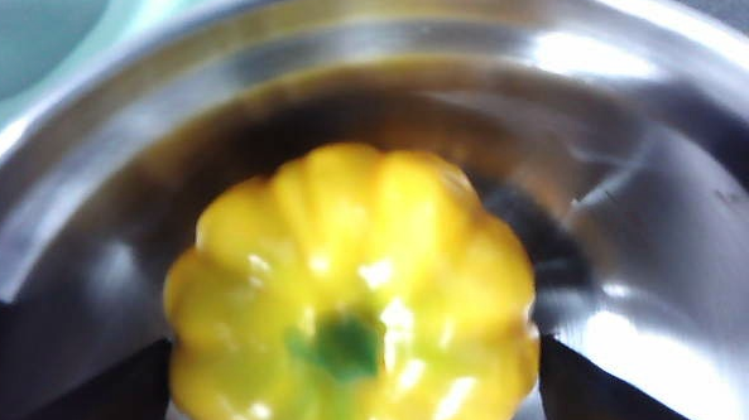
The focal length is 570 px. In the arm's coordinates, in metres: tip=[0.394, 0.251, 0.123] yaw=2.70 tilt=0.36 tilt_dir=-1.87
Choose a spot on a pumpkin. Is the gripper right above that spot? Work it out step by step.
Pumpkin: at (353, 323)
Going straight down, the gripper lands at: (359, 356)
Error right in the image ~ -0.001 m
Error up in the image ~ 0.013 m
Image right, in the arm's axes = (cos(yaw), sin(yaw)) = (cos(2.70), sin(2.70)) = (-0.904, 0.427)
Image up, in the arm's axes = (-sin(yaw), cos(yaw)) = (-0.427, -0.904)
Move = error right * image right + error up * image up = -0.001 * (-0.904, 0.427) + 0.013 * (-0.427, -0.904) = (-0.005, -0.012) m
New position = tip + move = (0.394, 0.251) + (-0.005, -0.012) = (0.389, 0.239) m
Distance to move = sqrt((-0.005)**2 + (-0.012)**2) = 0.013 m
Lined up (within 0.02 m)? 0.013 < 0.02, so yes
